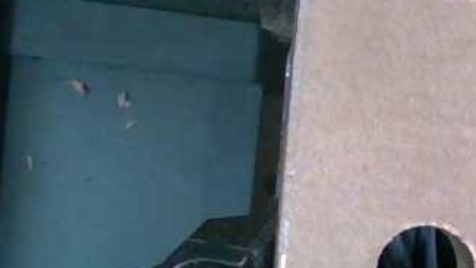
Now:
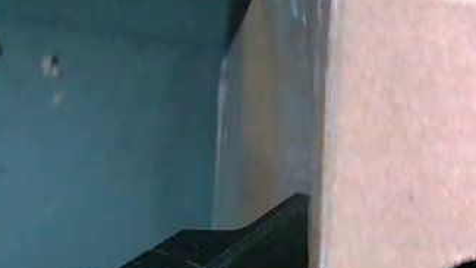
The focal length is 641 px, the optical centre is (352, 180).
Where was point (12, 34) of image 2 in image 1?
[96, 78]
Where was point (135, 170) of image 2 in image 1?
[188, 176]
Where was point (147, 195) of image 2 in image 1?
[197, 195]
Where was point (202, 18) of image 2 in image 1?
[235, 59]
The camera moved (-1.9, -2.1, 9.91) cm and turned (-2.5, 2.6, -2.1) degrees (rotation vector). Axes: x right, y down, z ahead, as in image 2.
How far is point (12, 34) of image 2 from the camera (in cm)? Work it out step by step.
Same point in image 1: (96, 78)
Lens distortion: small
Corrected for the turn = (96, 78) rotated by (2.5, -2.6, 2.1) degrees = (64, 37)
Disparity in x = 64 - 12 = 52 px
Pixels from centre = 64 - 352 = -288 px
Depth = (focal length * move right - pixels from centre * move ahead) / disparity = (641 * (-1.9) - (-288) * 9.91) / 52 = (-1217.9 - (-2854.08)) / 52 = 1636.18 / 52 = 31.5 cm
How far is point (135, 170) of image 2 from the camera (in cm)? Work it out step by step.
Same point in image 1: (188, 176)
Lens distortion: small
Corrected for the turn = (188, 176) rotated by (2.5, -2.6, 2.1) degrees = (157, 141)
Disparity in y = 141 - 170 = -29 px
Pixels from centre = 141 - 180 = -39 px
Depth = (focal length * move down - pixels from centre * move ahead) / disparity = (641 * (-2.1) - (-39) * 9.91) / (-29) = (-1346.1 - (-386.49)) / (-29) = -959.61 / (-29) = 33.1 cm
